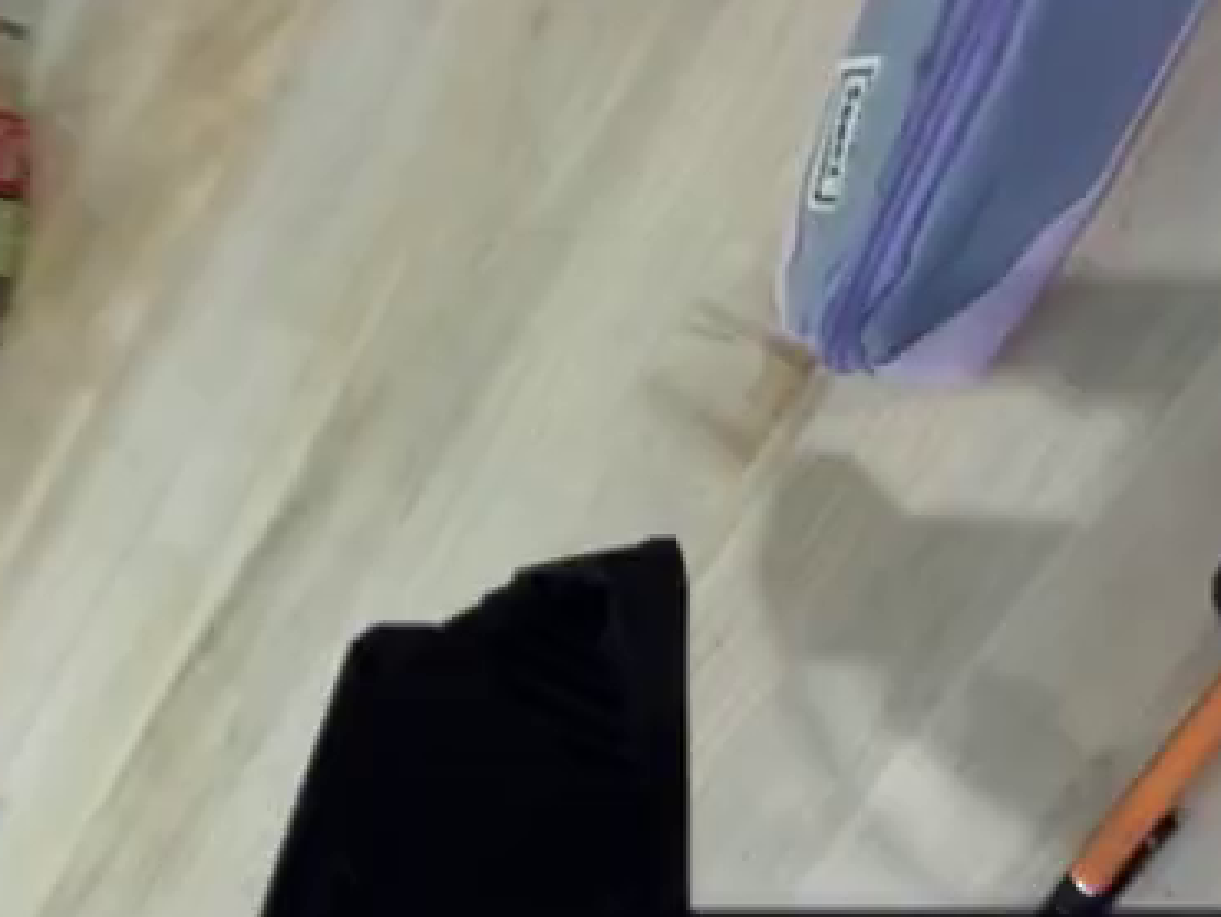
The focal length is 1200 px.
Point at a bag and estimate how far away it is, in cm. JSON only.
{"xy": [1004, 113], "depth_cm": 26.8}
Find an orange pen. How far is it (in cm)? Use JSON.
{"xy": [1159, 786], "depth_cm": 34.0}
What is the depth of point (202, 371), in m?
0.454
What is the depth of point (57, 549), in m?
0.480
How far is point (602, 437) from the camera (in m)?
0.401
